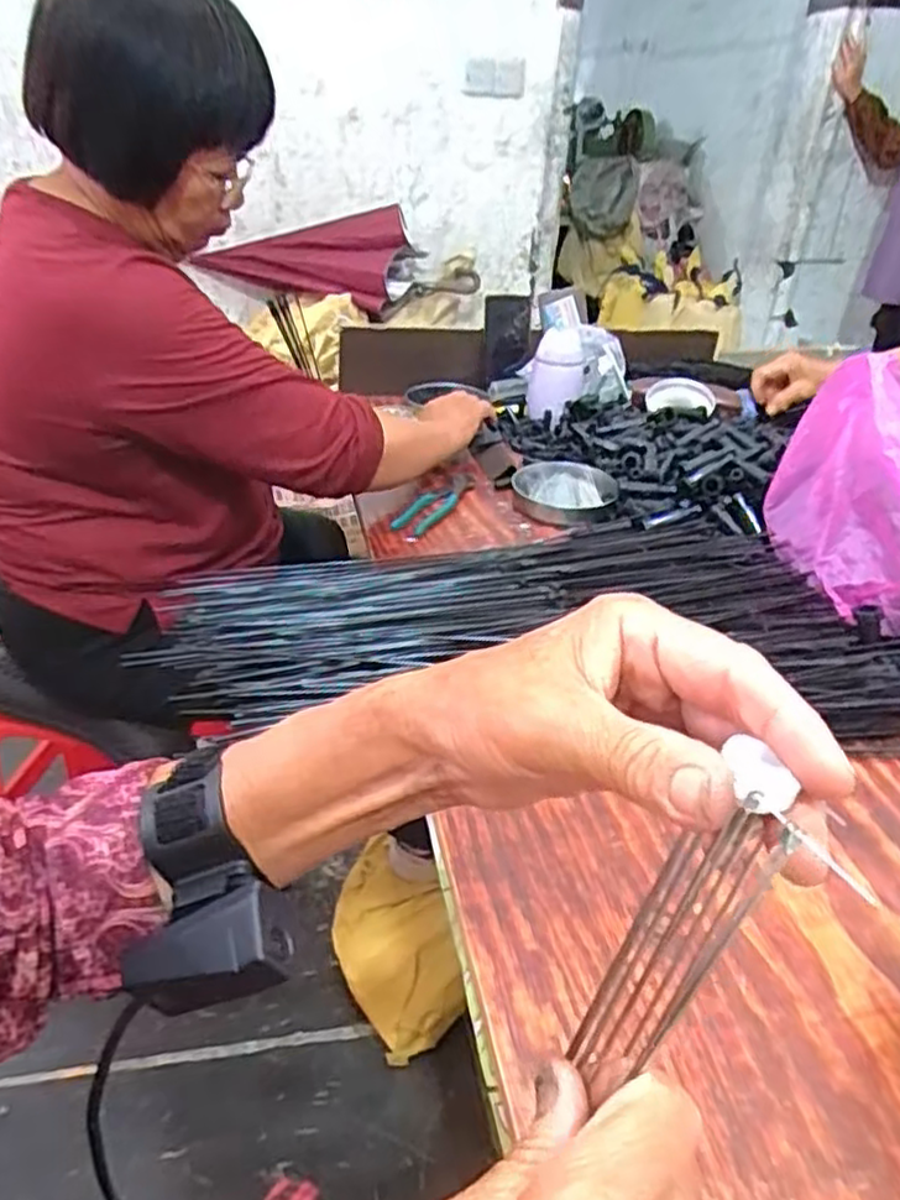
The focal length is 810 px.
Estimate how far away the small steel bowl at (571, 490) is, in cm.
97.8
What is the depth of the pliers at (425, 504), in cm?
97.7
